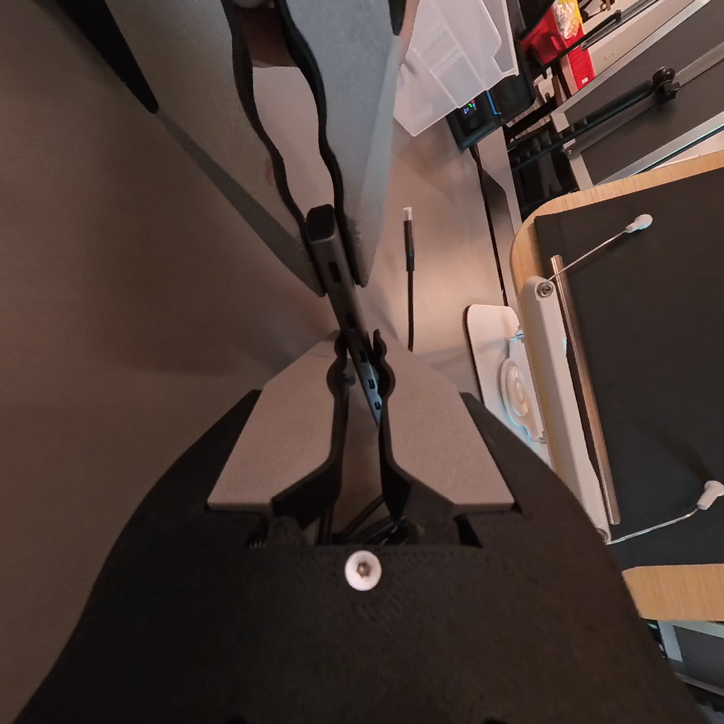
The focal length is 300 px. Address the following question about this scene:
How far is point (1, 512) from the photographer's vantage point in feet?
0.31

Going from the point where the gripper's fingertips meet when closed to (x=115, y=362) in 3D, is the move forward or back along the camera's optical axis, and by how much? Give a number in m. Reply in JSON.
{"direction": "back", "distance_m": 0.032}

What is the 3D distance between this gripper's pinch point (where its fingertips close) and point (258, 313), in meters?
0.06

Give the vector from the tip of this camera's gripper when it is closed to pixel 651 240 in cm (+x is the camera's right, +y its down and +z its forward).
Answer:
(22.2, -7.9, 8.1)

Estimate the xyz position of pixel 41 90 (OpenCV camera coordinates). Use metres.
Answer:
(-0.126, -0.106, 0.119)

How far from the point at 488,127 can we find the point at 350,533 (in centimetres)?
48.2

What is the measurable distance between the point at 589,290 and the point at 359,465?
0.743 ft

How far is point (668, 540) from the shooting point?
0.23 metres

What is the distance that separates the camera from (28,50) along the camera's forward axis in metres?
0.12

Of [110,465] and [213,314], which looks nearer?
[110,465]

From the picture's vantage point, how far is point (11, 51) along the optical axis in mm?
115

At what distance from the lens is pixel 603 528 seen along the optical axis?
225 mm

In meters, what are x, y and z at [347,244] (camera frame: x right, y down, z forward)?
(-0.005, -0.038, 0.098)

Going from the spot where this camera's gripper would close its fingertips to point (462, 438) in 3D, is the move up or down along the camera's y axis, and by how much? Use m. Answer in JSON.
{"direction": "down", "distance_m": 0.034}

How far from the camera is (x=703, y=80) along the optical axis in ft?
1.64

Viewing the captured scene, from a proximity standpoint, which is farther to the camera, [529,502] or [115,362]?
[115,362]

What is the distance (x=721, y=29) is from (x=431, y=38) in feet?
2.12

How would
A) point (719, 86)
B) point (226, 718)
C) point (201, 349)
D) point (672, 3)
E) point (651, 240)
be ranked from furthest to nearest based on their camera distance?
point (672, 3) → point (719, 86) → point (651, 240) → point (201, 349) → point (226, 718)

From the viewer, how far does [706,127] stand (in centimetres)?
49.3

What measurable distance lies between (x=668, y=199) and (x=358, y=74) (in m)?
0.28

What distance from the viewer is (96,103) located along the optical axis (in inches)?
5.17

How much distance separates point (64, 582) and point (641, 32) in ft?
20.64

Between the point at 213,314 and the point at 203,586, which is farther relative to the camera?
the point at 213,314

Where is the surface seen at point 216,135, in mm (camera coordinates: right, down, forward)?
(-38, -59, 79)

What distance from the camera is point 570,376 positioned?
24.8 cm

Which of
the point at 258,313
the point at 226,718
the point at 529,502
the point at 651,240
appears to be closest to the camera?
the point at 226,718

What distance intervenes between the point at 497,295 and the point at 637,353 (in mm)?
206
